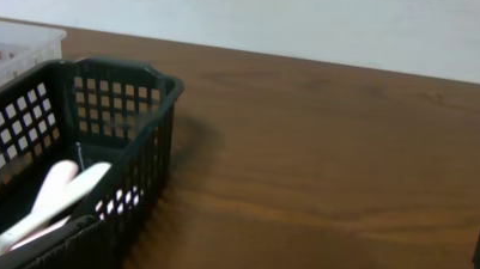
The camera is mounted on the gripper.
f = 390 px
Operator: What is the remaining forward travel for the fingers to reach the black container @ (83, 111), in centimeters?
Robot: roughly 26.2 cm
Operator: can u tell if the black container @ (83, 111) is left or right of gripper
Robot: left
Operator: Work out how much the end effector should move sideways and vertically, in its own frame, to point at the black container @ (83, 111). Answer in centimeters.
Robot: left by 19.8 cm, down by 8.3 cm
